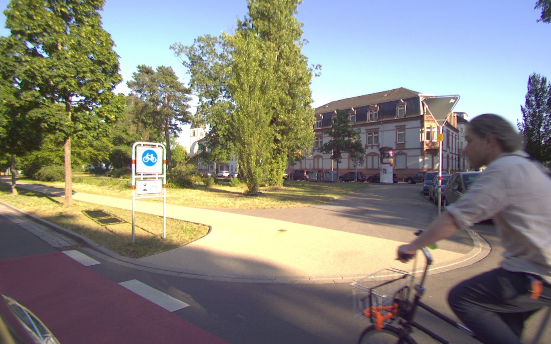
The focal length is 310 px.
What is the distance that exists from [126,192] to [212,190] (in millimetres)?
5856

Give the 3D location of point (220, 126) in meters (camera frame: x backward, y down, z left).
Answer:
(-39.90, -5.58, 6.94)

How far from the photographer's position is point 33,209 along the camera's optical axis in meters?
12.1

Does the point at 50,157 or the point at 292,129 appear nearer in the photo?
the point at 292,129

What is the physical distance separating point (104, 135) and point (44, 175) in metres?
33.6

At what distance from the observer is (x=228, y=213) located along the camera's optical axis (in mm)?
10476

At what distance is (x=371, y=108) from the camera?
50.3 m

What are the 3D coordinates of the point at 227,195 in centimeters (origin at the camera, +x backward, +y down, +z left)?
(-1593, 117, 243)

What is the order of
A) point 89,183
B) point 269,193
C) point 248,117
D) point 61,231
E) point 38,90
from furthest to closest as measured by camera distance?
point 89,183
point 269,193
point 248,117
point 38,90
point 61,231

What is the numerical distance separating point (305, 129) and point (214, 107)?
21.5 metres

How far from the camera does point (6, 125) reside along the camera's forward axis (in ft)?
59.7

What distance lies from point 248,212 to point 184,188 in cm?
1199

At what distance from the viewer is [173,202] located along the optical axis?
14477mm

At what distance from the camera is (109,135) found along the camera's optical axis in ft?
43.3

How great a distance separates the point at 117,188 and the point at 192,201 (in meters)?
11.7

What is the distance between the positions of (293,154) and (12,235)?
58.2 feet

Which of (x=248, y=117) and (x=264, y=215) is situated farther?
(x=248, y=117)

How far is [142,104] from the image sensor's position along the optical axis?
60.4m

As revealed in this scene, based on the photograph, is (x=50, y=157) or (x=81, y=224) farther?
(x=50, y=157)

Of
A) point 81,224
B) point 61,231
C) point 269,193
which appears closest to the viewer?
point 61,231

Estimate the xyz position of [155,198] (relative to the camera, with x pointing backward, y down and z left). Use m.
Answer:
(-16.17, 1.35, 6.12)

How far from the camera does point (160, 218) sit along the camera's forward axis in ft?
32.9

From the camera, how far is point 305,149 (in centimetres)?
2352
